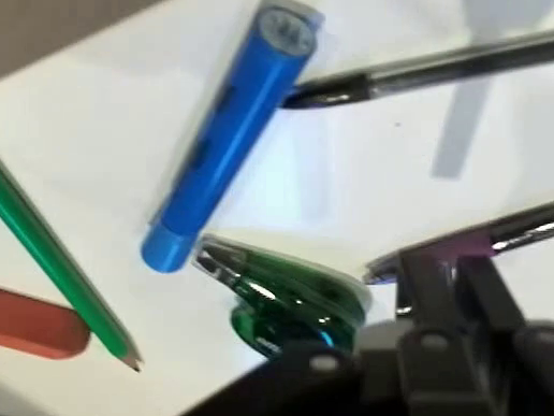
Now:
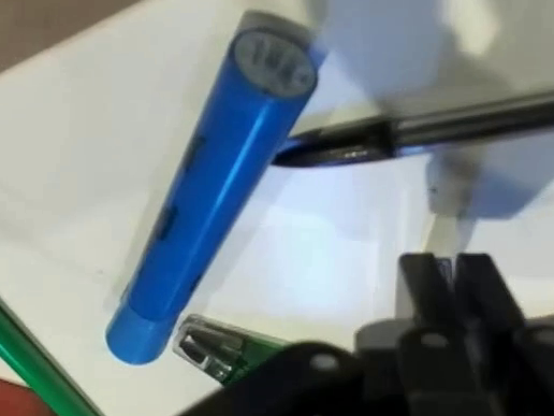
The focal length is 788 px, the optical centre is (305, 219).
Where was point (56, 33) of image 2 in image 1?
[118, 10]
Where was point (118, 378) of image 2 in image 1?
[142, 294]
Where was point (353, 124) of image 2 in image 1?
[339, 75]
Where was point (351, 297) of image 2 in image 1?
[336, 212]
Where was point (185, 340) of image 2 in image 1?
[201, 254]
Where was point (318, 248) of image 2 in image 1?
[310, 173]
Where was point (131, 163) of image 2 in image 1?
[169, 109]
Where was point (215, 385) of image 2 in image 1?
[222, 295]
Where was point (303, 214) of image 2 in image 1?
[299, 145]
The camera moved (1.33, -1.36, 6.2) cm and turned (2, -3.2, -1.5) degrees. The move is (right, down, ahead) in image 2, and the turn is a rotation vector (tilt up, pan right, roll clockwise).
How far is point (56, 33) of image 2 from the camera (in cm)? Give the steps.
In image 1: (118, 10)
Lens distortion: small
Without the rotation = (118, 10) rotated by (-2, 3.2, 1.5) degrees = (170, 37)
Parallax in x = 170 - 56 = 114 px
Pixels from centre = 170 - 305 = -135 px
Depth = (focal length × move right - pixels from centre × move ahead) / parallax = (788 × 1.33 - (-135) × 6.2) / 114 = (1048.04 - (-837)) / 114 = 1885.04 / 114 = 16.5 cm
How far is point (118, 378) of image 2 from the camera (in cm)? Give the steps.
In image 1: (142, 294)
Lens distortion: small
Without the rotation = (142, 294) rotated by (-2, 3.2, 1.5) degrees = (185, 317)
Parallax in x = 185 - 118 = 67 px
Pixels from centre = 185 - 305 = -120 px
Depth = (focal length × move right - pixels from centre × move ahead) / parallax = (788 × 1.33 - (-120) × 6.2) / 67 = (1048.04 - (-744)) / 67 = 1792.04 / 67 = 26.7 cm
